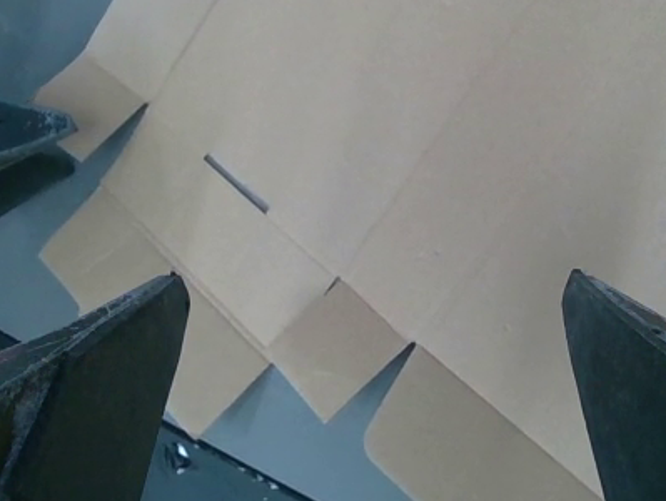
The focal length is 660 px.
Compute the norm of the vector from the spot at pixel (428, 431) to the spot at pixel (434, 202). Use inches. No need to be exact. 5 in
Can you tell how far the spot at pixel (464, 221) is from the camera? Use inches. No need to be exact. 13 in
Guess how far the spot at pixel (186, 101) is from the lens. Use inches. No need to be exact. 17 in
Determine the distance from the spot at pixel (224, 328) to the spot at pixel (186, 101). Use inches. No need to be exact. 6 in
Where along the depth axis is the spot at pixel (434, 202), counting from the camera? Use inches. No need to be exact. 14 in
What's the distance from my viewpoint to the spot at pixel (571, 232)? Use inches. No need to be exact. 12 in
Need depth of the spot at pixel (428, 431) from the camera. Use inches. No need to be exact. 13 in
